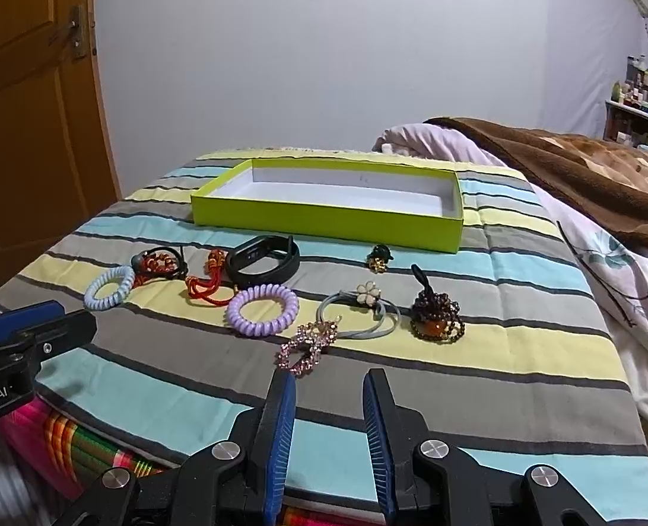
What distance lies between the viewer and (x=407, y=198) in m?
0.431

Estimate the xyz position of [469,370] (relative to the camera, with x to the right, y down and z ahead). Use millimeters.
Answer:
(88, 64, 201)

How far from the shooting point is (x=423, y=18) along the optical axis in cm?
128.6

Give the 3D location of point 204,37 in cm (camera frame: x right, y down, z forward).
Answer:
(-46.0, -88.4, 117.0)

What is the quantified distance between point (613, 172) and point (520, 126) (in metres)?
1.154

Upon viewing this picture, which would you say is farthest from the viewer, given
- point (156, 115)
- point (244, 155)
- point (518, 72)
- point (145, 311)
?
point (518, 72)

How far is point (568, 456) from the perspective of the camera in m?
0.139

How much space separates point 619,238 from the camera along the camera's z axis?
0.448 m

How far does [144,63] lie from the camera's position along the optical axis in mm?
1161

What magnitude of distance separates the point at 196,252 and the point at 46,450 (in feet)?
0.740

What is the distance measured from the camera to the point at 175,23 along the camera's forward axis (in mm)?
1110

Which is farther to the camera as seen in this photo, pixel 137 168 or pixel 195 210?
pixel 137 168

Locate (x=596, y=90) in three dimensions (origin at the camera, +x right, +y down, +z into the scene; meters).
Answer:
(1.670, -1.113, 1.607)

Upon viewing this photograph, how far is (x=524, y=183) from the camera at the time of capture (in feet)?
1.627

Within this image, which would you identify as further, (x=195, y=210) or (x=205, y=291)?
(x=195, y=210)

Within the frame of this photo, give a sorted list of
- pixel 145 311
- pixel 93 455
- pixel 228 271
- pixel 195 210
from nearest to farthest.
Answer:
pixel 93 455 < pixel 145 311 < pixel 228 271 < pixel 195 210

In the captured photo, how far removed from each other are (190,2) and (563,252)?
57.79 inches

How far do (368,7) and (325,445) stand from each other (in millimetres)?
1575

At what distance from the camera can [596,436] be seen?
14.5 centimetres

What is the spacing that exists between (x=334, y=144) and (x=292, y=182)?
110.7 centimetres

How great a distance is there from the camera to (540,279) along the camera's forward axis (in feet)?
0.907

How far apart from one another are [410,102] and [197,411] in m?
1.592
